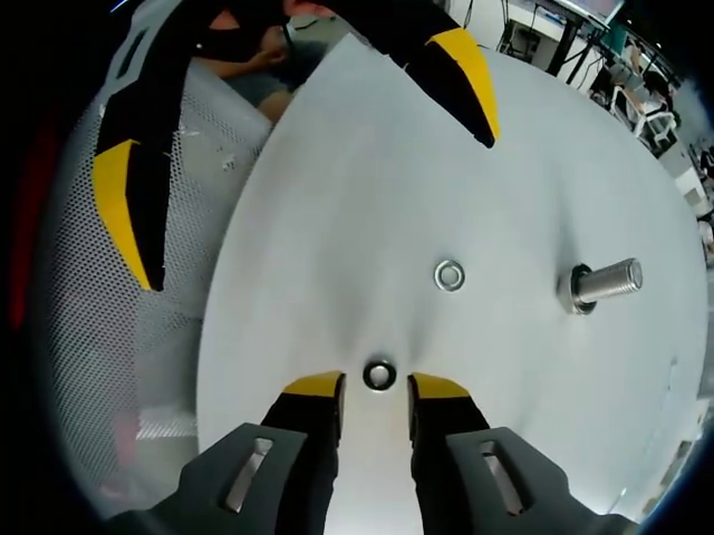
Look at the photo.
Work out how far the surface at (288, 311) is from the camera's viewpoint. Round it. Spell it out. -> Fourteen centimetres
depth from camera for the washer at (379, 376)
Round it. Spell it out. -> Thirteen centimetres
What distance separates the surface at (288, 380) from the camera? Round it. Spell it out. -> Thirteen centimetres
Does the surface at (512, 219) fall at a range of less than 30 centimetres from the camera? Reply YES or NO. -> YES
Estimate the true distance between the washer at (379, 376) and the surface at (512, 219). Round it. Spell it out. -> Fourteen centimetres
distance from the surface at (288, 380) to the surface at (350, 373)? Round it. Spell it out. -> Four centimetres
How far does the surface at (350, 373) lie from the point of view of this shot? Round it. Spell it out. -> Thirteen centimetres
